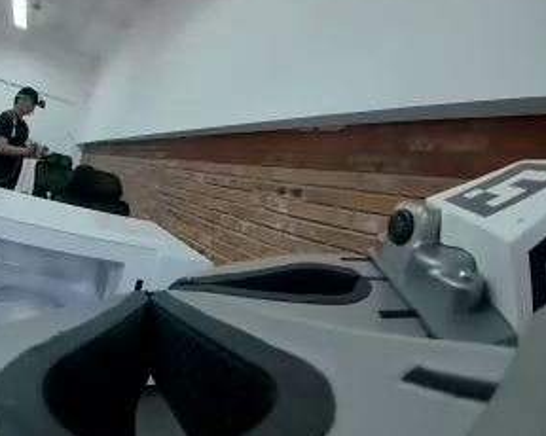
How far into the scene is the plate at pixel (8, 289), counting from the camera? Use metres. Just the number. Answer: 0.43
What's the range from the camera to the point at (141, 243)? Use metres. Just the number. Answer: 0.45
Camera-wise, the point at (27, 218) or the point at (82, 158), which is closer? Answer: point at (27, 218)
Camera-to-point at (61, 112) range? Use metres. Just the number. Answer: 3.39
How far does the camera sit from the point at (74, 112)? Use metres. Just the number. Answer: 3.52
